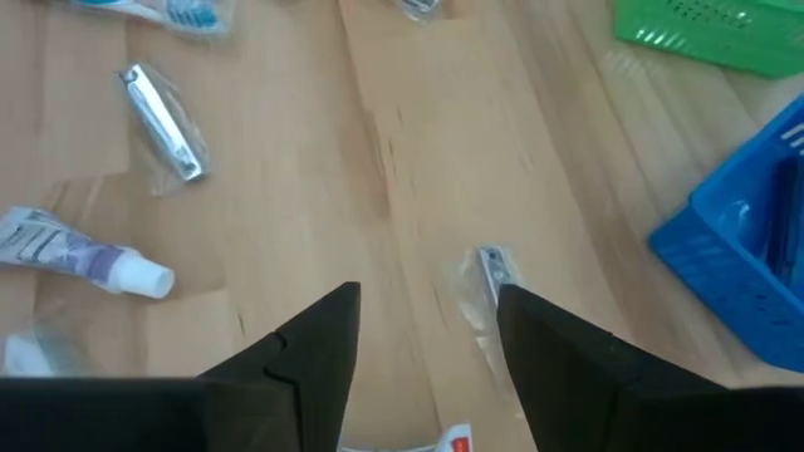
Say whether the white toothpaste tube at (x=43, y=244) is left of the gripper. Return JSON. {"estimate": true}
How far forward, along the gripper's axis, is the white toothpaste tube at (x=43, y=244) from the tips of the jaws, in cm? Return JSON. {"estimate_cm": 7.8}
